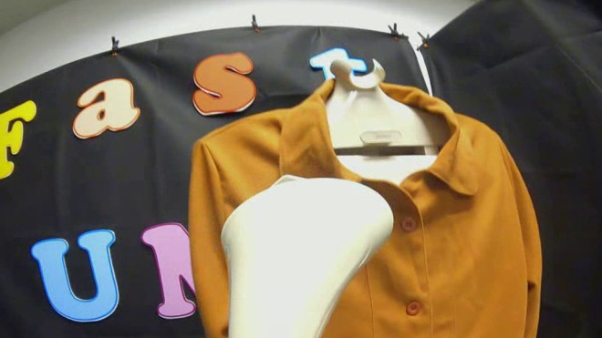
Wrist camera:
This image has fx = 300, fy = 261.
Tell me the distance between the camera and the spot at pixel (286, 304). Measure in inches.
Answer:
4.2 inches
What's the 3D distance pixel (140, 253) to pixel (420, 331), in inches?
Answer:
29.5 inches
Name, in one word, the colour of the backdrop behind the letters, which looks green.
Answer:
Black
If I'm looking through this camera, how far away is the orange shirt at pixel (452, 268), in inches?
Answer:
11.2 inches
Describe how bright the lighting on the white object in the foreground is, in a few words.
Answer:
Very bright, nearly washed out
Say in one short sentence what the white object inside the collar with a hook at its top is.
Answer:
It is a clothes hanger.
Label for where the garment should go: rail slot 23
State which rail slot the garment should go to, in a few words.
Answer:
Rail slot 23
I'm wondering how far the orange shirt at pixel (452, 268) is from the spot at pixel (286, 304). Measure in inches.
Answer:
10.0 inches
